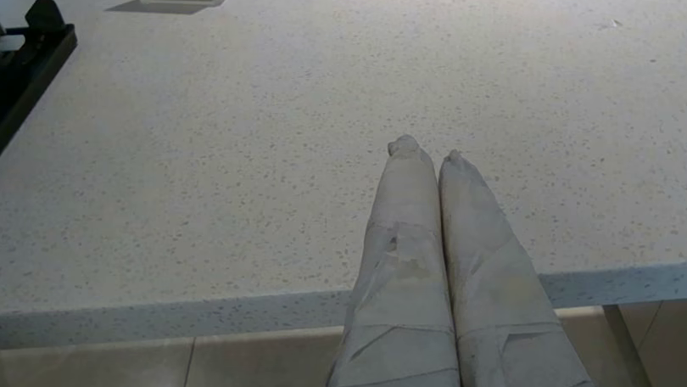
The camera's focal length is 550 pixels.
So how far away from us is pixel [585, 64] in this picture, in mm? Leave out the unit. 467
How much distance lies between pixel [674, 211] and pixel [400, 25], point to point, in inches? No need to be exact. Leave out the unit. 13
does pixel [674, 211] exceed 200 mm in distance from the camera Yes.
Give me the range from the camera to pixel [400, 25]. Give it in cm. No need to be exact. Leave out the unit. 55
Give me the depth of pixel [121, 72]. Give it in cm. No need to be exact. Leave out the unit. 53
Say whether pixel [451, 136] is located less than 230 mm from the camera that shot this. No.
